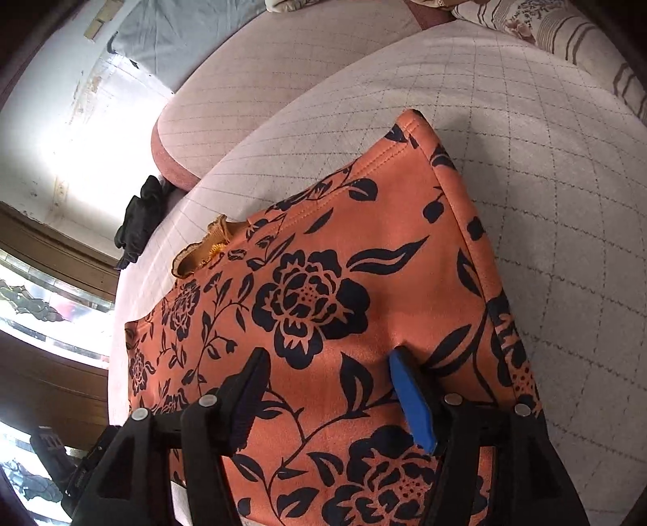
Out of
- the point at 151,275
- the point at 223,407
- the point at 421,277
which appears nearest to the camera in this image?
the point at 223,407

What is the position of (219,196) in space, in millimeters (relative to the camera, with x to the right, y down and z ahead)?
(-164, -128, 338)

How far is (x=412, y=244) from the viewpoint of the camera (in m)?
0.119

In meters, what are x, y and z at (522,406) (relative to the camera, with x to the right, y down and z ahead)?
(0.070, 0.045, 0.060)

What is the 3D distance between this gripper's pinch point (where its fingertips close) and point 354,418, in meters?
0.040

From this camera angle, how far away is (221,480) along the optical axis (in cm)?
4.2

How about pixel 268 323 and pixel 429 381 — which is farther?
pixel 268 323

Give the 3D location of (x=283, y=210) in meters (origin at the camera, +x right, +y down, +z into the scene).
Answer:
(-0.036, -0.058, 0.199)

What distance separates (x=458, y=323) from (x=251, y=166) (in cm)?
32.2

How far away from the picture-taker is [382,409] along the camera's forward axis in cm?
10.0

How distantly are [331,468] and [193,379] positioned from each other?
0.144m

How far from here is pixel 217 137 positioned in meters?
0.435

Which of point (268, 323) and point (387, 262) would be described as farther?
point (268, 323)

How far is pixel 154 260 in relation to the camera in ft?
1.579

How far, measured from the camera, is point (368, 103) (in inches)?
8.86

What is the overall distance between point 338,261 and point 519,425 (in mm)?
120

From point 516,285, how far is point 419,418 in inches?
3.17

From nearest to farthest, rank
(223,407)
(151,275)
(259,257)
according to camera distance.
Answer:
(223,407) < (259,257) < (151,275)

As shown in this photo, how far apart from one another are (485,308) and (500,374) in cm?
2.9

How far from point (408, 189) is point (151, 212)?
2.207 ft

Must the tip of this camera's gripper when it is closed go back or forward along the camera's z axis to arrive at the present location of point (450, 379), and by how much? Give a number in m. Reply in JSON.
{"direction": "back", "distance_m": 0.039}

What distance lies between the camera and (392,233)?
12.8cm

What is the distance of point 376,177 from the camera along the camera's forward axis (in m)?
0.148

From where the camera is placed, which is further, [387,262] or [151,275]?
[151,275]

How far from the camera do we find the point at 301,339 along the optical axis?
0.133 metres

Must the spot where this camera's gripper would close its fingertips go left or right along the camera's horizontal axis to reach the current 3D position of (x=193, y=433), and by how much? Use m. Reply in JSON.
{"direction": "left", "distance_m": 0.041}

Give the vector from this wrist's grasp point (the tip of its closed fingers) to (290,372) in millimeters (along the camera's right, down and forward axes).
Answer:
(-22, 15, 2)
